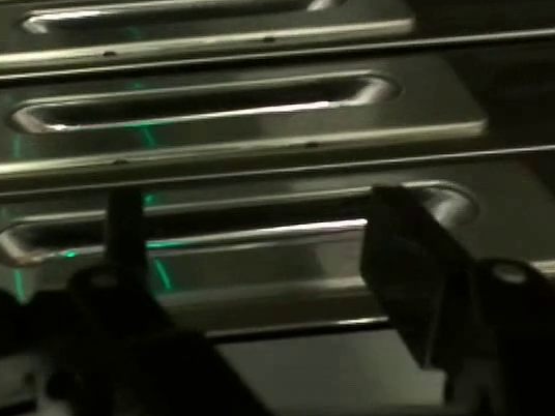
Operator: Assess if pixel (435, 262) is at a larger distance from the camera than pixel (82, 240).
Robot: No
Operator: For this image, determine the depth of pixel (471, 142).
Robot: About 24.2 cm
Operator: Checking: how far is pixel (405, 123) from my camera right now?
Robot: About 24.4 cm
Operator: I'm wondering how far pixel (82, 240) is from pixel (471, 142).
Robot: About 12.0 cm
